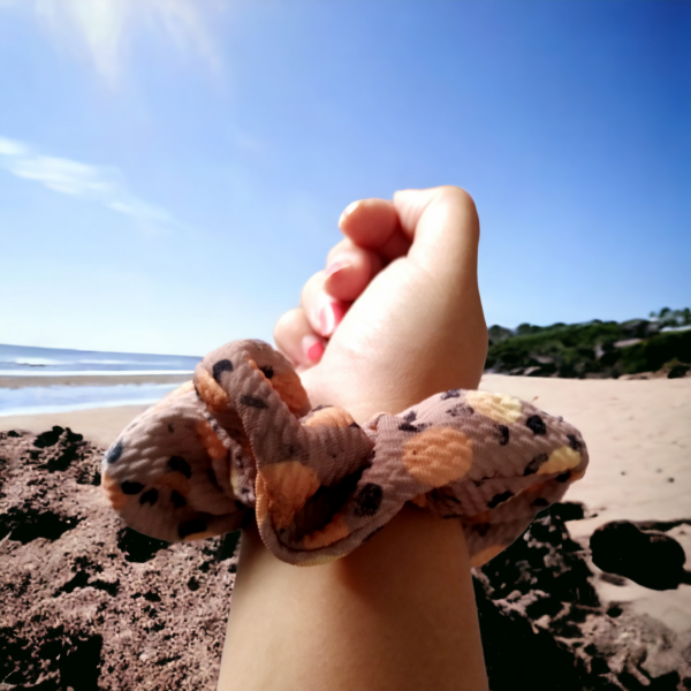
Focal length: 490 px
The object referred to as the hair scrunchie near (331,462) is roughly 11.0 centimeters long.
From the viewpoint of this photo, the hair scrunchie near (331,462) is 10.6 centimeters away.
